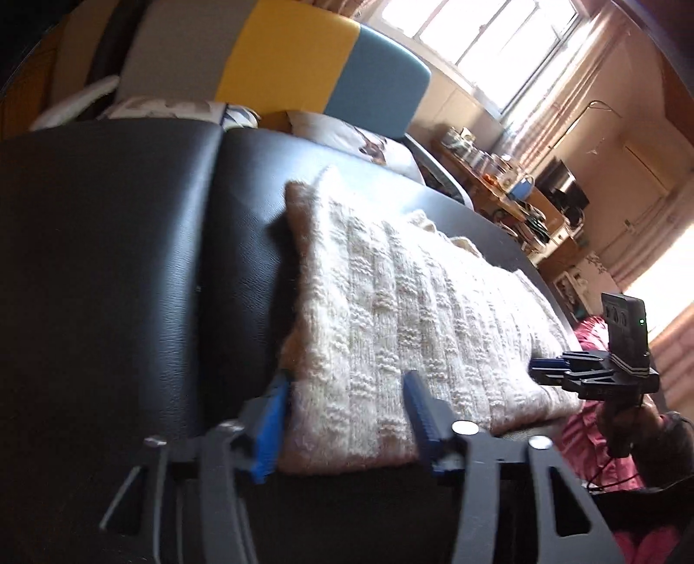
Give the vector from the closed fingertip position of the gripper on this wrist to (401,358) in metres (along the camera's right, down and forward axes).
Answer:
(0.033, -0.002, 0.022)

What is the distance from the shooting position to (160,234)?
0.515ft

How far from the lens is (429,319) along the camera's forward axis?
173 mm

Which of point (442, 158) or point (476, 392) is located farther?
point (442, 158)

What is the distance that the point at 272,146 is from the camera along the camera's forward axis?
0.316 metres

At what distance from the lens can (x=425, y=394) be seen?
97mm

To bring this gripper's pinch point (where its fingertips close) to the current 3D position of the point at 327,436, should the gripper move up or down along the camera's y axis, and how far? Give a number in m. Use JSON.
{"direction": "down", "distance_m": 0.024}

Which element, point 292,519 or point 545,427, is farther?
point 545,427

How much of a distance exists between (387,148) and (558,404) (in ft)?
2.813

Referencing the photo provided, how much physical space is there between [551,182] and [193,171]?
9.068 feet

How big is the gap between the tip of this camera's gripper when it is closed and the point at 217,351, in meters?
0.073

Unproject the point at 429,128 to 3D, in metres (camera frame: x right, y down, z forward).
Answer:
(0.459, -0.964, 1.194)

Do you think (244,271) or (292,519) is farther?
(244,271)

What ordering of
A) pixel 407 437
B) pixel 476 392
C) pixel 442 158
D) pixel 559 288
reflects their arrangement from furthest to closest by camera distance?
1. pixel 559 288
2. pixel 442 158
3. pixel 476 392
4. pixel 407 437

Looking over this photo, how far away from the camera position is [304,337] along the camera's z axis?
0.429 feet

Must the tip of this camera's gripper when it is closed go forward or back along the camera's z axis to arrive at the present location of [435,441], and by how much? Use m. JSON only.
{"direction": "back", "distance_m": 0.059}

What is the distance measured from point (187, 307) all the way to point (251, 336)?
45mm

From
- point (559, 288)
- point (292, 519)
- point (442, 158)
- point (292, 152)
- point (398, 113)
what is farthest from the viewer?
point (559, 288)

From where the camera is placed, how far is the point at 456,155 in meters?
1.182

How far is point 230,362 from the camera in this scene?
0.443 feet

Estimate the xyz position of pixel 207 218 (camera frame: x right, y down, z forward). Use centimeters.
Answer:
(-11.4, -7.0, 19.1)

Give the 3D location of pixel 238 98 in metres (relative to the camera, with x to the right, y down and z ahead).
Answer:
(-0.344, -0.653, 0.612)

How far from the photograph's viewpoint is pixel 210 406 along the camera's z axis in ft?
0.386

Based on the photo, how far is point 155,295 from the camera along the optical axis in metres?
0.132

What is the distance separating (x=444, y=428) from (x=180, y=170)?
0.294 metres

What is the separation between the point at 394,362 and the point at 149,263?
0.170 meters

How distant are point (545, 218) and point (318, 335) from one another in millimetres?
2150
